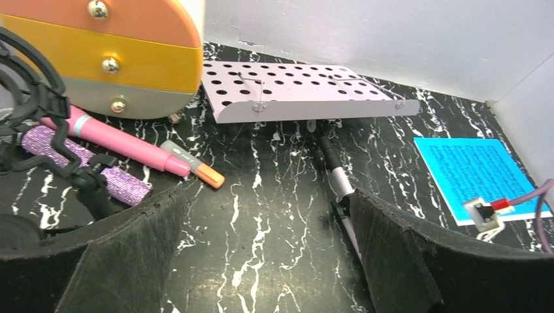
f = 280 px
Am I right that pixel <473, 55> is closer to the camera than pixel <294, 208>, or not? Reply YES or NO.
Answer:
NO.
Am I right that pixel <164, 81> is closer to the camera than pixel <262, 132>, or not? Reply YES or NO.
Answer:
YES.
Am I right that pixel <251, 204> is closer to the camera than pixel <390, 222>, or not? Reply YES or NO.
Answer:
NO.
From where this photo was taken, how far away is pixel <225, 201>? Tell me briefly.
Answer:
Roughly 450 millimeters from the viewpoint.
